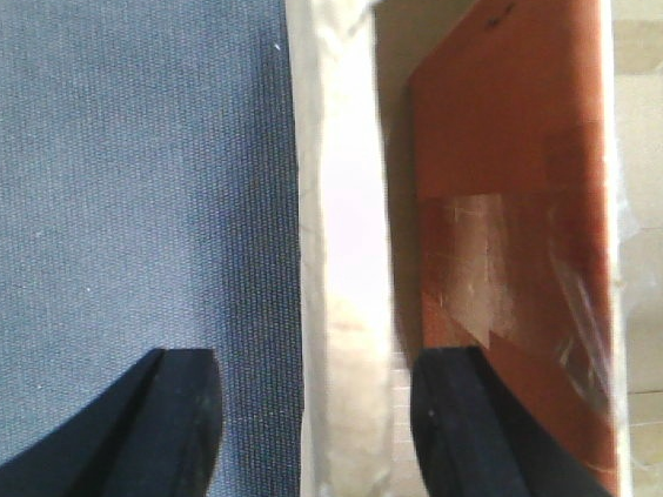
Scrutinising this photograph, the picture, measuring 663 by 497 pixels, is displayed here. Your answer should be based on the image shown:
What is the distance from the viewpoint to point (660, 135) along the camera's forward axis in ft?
0.89

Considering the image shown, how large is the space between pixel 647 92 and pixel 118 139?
0.24 metres

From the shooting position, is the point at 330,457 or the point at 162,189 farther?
the point at 162,189

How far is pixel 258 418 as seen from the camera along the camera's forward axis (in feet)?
0.88

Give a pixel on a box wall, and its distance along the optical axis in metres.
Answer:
[342, 234], 0.080 metres

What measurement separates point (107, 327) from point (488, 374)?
0.21 meters

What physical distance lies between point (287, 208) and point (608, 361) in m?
0.17

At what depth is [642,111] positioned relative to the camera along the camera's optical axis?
0.27m

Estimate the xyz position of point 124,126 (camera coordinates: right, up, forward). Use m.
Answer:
(-0.094, 0.055, 0.258)

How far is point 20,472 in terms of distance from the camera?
7.1cm

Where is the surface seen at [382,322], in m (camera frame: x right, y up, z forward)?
(0.007, -0.010, 0.081)

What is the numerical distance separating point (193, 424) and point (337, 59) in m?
0.06

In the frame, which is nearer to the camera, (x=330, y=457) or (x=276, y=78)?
(x=330, y=457)

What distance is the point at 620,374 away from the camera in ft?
0.38

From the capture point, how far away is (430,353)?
10.7 centimetres

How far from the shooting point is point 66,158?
258mm

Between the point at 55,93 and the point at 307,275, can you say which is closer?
the point at 307,275

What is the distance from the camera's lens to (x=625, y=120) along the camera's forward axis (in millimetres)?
269
